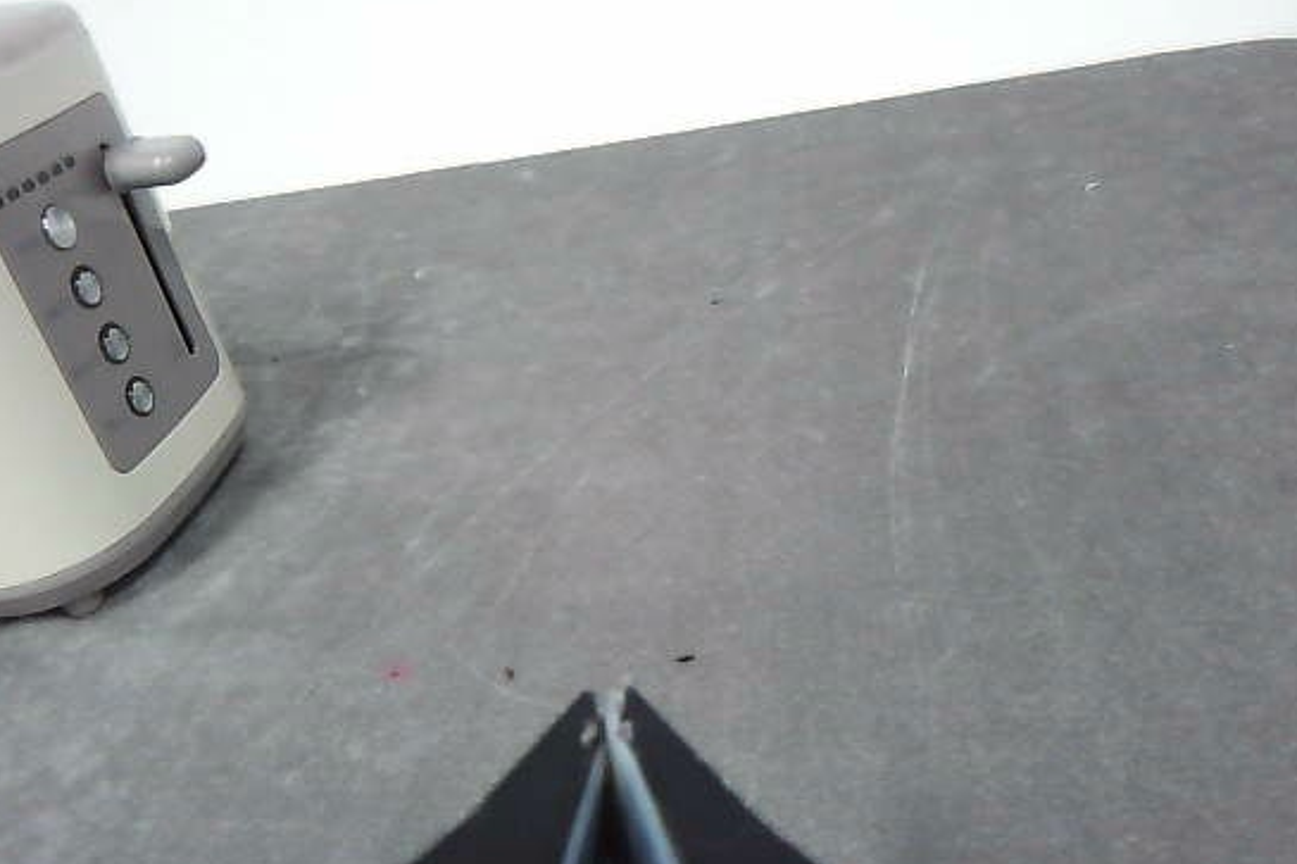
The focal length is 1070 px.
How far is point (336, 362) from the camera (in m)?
0.525
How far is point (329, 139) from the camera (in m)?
0.743
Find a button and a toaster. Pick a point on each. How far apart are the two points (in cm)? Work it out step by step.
Button: pixel (58, 227), depth ≈ 34.4 cm
Toaster: pixel (44, 405), depth ≈ 34.2 cm
Difference in the image plane ≈ 5.7 cm
Depth difference = 34.4 − 34.2 = 0.2 cm
Distance = √(difference in the image plane² + depth difference²) = √(5.7² + 0.2²) = 5.7 cm
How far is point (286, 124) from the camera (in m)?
0.739
